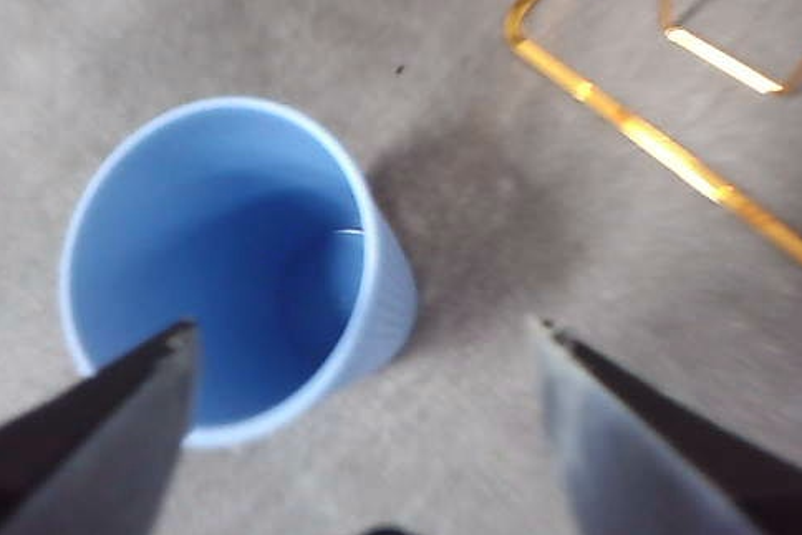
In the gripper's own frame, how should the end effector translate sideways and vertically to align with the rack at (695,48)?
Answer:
It's 11.2 centimeters to the right and 2.5 centimeters up.
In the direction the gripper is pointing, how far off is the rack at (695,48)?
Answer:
14.9 centimeters ahead.
